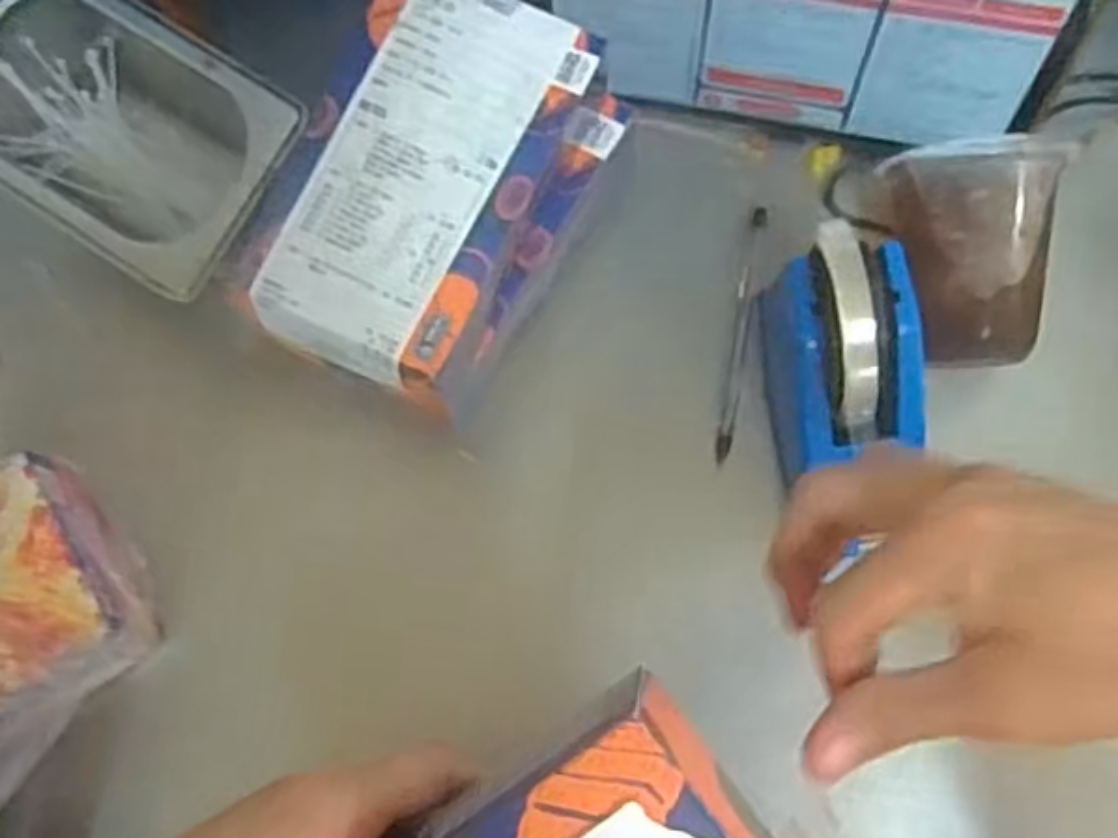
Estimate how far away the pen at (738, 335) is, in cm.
59.7
